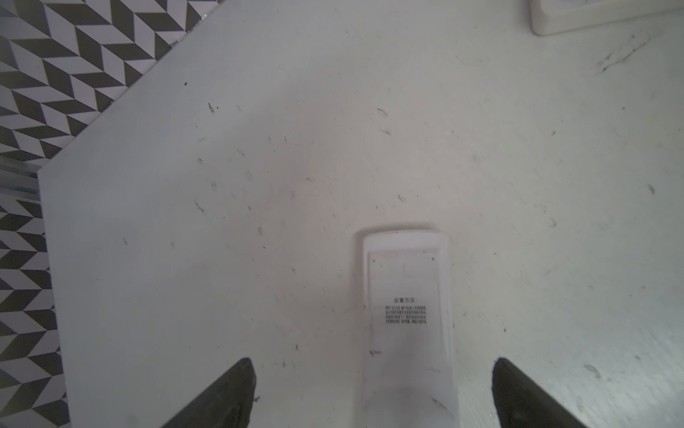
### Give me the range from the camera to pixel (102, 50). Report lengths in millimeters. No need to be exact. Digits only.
267

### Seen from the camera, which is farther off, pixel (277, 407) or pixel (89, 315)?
pixel (89, 315)

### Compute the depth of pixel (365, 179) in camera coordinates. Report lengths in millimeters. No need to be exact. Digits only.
181

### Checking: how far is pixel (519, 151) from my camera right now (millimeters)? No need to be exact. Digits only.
156

